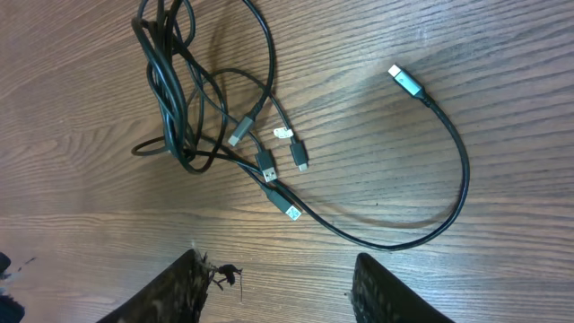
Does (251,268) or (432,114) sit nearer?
(432,114)

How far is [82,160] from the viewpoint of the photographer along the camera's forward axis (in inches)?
16.66

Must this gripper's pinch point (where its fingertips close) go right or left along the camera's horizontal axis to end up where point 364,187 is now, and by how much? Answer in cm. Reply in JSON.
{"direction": "right", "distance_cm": 7.4}

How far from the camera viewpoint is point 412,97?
0.23m

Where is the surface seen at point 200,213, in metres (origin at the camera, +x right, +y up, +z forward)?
(-0.103, -0.067, 0.358)

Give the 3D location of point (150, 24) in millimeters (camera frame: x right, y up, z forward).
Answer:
(-80, 81, 172)

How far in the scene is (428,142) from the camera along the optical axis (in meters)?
0.23

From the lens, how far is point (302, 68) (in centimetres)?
25.8

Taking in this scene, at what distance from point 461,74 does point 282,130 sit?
152mm

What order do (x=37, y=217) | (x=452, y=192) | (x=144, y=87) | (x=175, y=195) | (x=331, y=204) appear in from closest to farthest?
(x=452, y=192)
(x=331, y=204)
(x=144, y=87)
(x=175, y=195)
(x=37, y=217)

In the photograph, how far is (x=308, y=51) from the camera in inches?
9.92

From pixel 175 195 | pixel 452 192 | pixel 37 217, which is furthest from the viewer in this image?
pixel 37 217

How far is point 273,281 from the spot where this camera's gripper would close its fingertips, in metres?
0.27

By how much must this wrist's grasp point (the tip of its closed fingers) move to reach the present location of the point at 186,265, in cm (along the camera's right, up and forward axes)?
(-2.8, 0.5, -1.2)

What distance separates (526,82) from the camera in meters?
0.20

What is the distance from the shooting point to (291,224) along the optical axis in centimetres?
31.0

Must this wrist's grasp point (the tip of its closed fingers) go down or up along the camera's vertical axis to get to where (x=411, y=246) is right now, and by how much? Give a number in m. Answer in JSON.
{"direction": "down", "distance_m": 0.043}

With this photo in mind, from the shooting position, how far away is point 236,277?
366 mm

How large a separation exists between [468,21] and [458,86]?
0.04 meters

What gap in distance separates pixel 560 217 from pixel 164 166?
383 millimetres

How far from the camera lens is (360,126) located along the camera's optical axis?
0.830 feet

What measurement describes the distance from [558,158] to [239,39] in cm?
27.0

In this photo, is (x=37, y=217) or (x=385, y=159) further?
(x=37, y=217)

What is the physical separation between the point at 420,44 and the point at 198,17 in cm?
20.5

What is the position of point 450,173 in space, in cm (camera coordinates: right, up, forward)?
(13.5, -1.1, 23.5)

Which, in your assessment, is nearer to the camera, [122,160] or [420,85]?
[420,85]

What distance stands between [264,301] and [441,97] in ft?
0.98
